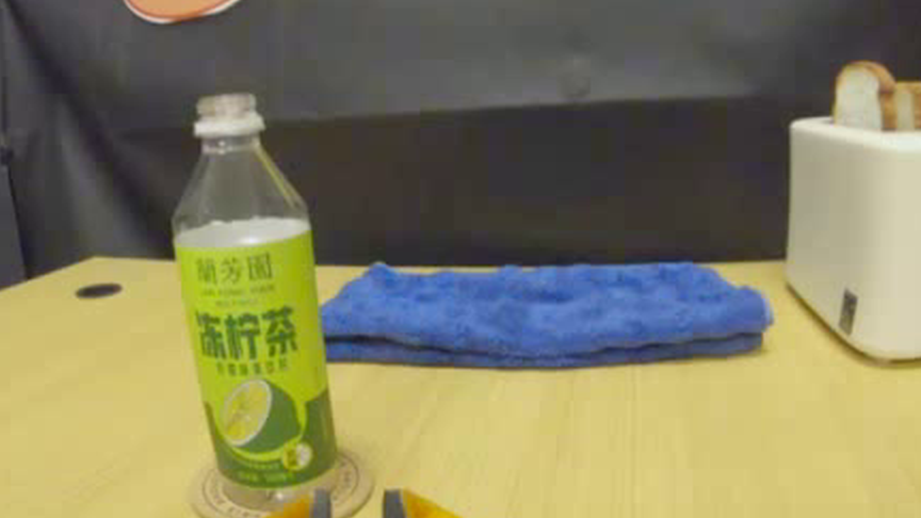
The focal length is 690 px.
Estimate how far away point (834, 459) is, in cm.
24.7
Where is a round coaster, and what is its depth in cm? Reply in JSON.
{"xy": [346, 480], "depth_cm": 30.3}
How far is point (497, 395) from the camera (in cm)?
39.6
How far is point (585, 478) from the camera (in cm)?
28.6
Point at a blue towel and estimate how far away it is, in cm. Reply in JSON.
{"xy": [566, 314], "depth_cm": 45.8}
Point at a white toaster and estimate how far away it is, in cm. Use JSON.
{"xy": [896, 192], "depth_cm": 30.3}
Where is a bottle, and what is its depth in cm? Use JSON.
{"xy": [241, 229], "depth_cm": 26.6}
